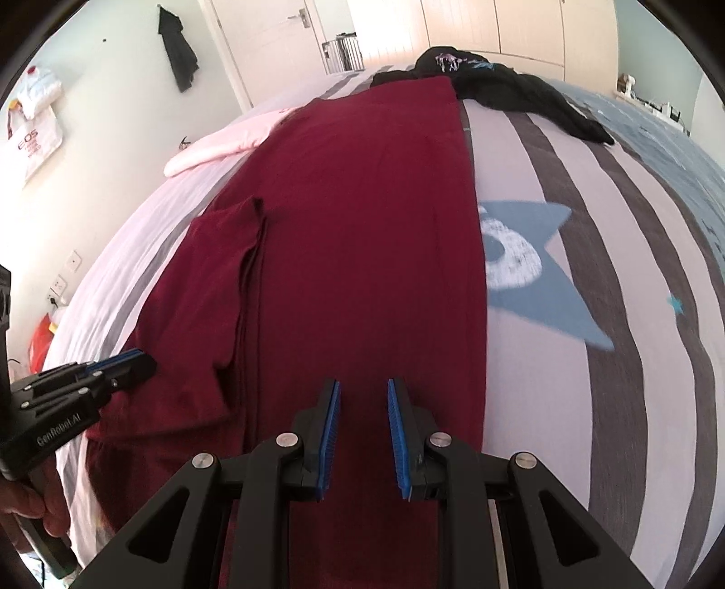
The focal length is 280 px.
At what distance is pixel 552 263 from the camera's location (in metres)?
0.14

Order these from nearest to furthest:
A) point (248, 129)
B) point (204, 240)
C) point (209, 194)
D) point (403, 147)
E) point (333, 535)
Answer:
1. point (333, 535)
2. point (204, 240)
3. point (403, 147)
4. point (209, 194)
5. point (248, 129)

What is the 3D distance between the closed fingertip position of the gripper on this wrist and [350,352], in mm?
20

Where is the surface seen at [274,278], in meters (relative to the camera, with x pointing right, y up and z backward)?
(-0.056, 0.023, -0.170)

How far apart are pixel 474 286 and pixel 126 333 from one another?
28.6 centimetres

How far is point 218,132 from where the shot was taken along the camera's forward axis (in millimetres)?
460

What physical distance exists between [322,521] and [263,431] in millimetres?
51

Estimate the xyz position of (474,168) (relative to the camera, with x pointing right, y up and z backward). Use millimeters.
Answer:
(100, 130, -210)

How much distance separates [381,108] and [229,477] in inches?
17.77

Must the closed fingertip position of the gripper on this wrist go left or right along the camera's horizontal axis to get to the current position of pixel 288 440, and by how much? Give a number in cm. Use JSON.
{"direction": "left", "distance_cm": 2.3}

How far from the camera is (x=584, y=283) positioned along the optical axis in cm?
12.5

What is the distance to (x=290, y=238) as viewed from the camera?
0.19 meters

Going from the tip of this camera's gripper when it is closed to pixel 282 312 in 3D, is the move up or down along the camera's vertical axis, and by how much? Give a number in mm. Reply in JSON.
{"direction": "up", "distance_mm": 38}

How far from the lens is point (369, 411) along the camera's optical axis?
0.378ft

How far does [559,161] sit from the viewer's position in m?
0.20

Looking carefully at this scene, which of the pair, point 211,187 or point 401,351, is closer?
point 401,351

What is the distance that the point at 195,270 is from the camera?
188 mm

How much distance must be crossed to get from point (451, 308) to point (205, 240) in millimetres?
198

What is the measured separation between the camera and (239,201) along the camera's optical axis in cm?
24.3

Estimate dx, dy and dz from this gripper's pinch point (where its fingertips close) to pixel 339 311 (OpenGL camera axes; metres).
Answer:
(-0.013, 0.038, -0.017)

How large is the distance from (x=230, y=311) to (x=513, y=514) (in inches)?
6.72

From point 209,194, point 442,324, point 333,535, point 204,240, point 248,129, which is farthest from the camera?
point 248,129

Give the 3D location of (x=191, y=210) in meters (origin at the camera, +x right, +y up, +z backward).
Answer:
(-0.221, 0.135, -0.295)

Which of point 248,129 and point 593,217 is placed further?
point 248,129

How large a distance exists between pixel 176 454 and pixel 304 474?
11.5 centimetres

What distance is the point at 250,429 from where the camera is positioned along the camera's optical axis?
0.392ft

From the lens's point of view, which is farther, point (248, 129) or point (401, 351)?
point (248, 129)
